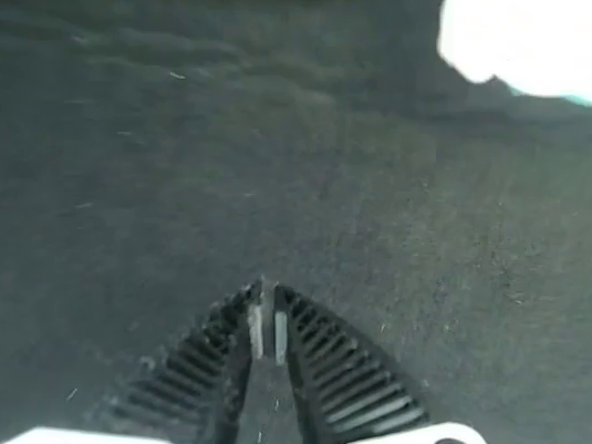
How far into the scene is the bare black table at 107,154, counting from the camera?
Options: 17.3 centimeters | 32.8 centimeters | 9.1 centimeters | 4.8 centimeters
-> 17.3 centimeters
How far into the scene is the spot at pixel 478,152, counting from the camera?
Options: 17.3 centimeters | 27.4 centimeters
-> 17.3 centimeters
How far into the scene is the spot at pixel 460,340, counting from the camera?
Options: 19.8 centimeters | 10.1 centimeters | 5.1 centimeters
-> 19.8 centimeters
